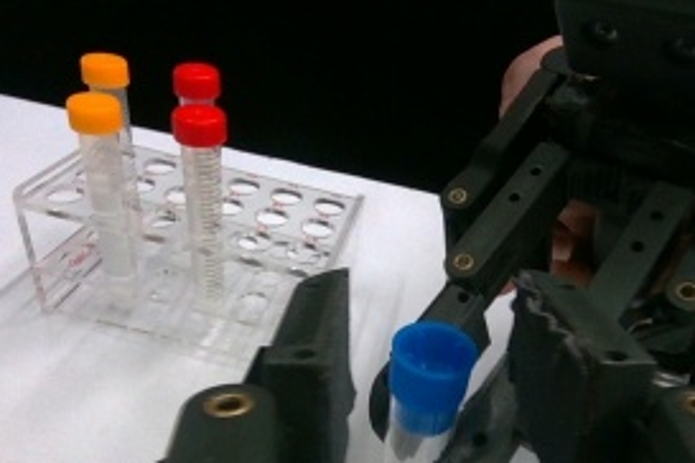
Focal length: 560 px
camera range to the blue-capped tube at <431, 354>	10.8 centimetres
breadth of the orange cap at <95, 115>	2.0 centimetres
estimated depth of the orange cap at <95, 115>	22.9 centimetres
